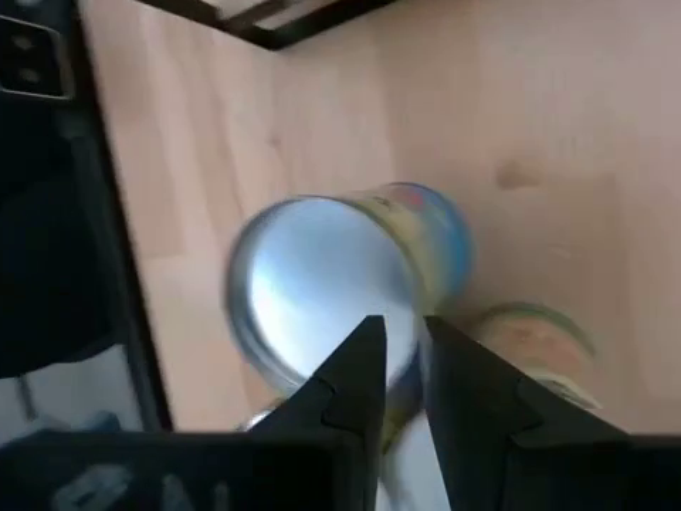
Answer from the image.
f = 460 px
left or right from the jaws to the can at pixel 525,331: right
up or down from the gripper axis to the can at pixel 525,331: down
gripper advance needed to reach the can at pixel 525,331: 6 cm
